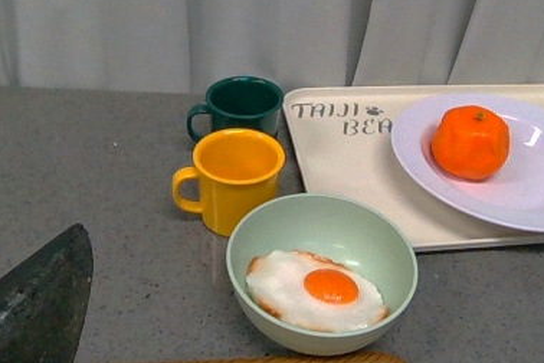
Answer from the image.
**How deep is the green bowl seen at 340,229 relative to the fingertips, in the gripper's pointing direction in mm? Digits only.**
284

**the yellow mug seen at 238,162 less than 170 mm from the end effector fingertips
Answer yes or no.**
no

**Should you shift left or right to be lined up with the green bowl seen at 340,229?**
right

